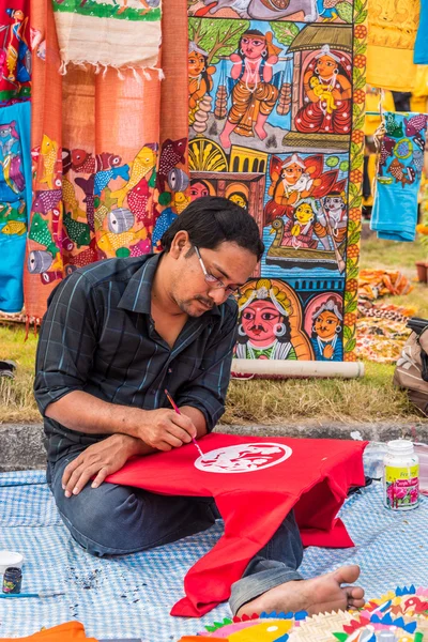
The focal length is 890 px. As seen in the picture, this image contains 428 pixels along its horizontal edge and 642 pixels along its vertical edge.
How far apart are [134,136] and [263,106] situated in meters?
0.79

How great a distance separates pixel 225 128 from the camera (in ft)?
15.4

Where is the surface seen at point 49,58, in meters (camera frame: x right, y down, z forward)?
(-0.77, -1.23, 4.20)

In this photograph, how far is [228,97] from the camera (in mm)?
4680

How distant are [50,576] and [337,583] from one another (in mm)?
1071

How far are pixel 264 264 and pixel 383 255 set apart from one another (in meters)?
6.40

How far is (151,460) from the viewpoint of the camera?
3.12 meters

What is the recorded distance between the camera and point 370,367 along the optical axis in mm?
5527

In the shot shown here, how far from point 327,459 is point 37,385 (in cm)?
106

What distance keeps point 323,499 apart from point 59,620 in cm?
101

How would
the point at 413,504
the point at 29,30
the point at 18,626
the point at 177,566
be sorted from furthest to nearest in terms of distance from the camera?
the point at 29,30 → the point at 413,504 → the point at 177,566 → the point at 18,626

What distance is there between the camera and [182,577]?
117 inches

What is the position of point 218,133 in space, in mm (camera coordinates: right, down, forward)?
(25, -987, 4699)

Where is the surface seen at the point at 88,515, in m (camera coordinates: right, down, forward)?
(-0.42, 0.65, 3.01)

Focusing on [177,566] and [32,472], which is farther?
[32,472]

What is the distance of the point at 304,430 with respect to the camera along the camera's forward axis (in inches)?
173

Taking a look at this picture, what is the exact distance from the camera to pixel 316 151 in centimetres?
476

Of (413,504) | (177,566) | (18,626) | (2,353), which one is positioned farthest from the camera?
(2,353)

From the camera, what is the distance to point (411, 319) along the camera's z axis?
15.5 ft

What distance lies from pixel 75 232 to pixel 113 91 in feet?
2.36

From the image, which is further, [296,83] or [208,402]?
[296,83]

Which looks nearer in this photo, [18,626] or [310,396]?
[18,626]

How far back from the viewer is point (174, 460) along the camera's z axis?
3.12 meters
